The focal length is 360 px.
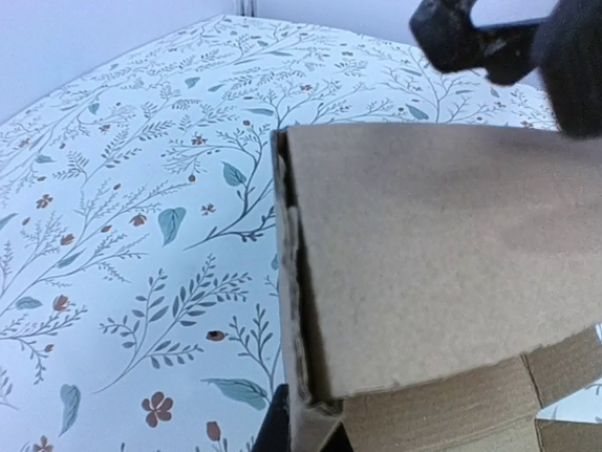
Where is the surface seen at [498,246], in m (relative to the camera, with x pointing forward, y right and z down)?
(0.054, 0.033, 0.004)

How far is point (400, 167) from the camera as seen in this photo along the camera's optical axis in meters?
0.07

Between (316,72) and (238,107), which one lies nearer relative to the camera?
(238,107)

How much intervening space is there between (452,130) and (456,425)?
118 mm

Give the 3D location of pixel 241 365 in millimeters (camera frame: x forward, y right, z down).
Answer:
(163, -29, 68)

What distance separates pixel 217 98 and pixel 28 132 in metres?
0.23

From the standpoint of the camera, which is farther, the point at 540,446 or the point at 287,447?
the point at 540,446

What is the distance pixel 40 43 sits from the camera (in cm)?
34.4

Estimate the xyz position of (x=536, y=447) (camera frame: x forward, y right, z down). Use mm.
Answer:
(113, 103, 98)

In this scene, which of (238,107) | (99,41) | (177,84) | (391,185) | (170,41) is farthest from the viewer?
(170,41)

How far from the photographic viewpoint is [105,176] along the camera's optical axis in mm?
259

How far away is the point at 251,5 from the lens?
631mm

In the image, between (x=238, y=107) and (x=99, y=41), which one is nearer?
(x=238, y=107)

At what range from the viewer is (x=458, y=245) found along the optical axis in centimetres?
5.4

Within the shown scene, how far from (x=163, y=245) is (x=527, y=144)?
0.20 meters

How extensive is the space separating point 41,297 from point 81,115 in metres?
0.24

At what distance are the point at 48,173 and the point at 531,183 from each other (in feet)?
1.12

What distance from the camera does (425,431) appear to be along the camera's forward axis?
12.3cm

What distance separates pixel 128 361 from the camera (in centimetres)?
16.0

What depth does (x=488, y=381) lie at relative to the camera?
139 millimetres

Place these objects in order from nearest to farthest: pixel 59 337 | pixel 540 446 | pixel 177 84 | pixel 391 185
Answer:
pixel 391 185
pixel 540 446
pixel 59 337
pixel 177 84

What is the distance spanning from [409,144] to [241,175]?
19.9 cm

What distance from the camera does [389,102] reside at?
34.4 cm
